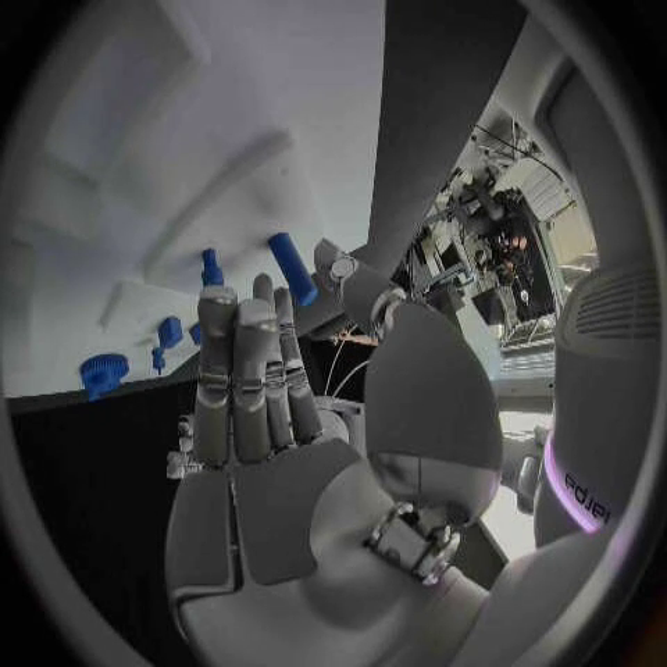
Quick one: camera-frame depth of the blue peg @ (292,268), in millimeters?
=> 114 mm
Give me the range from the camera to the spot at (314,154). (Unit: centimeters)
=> 8.3 cm
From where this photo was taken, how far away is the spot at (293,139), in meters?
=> 0.070 m
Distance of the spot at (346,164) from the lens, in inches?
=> 3.9 in
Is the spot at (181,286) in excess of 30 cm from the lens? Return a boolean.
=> False
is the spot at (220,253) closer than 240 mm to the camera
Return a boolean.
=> True
